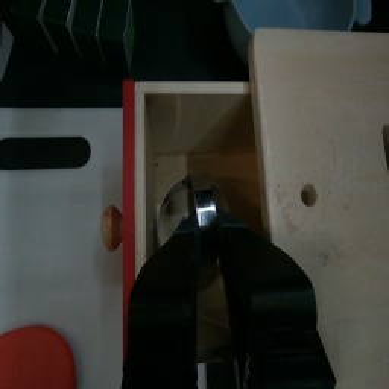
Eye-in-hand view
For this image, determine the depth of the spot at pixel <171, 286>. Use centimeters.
Approximately 7.4cm.
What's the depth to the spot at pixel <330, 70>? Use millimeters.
Approximately 131mm.
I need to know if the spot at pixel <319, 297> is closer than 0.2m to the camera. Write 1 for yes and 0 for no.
1
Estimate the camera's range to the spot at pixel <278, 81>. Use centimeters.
Approximately 12.7cm.
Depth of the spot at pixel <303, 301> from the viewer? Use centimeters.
Approximately 7.1cm.
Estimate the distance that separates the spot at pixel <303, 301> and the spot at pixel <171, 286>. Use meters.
Approximately 0.040m.
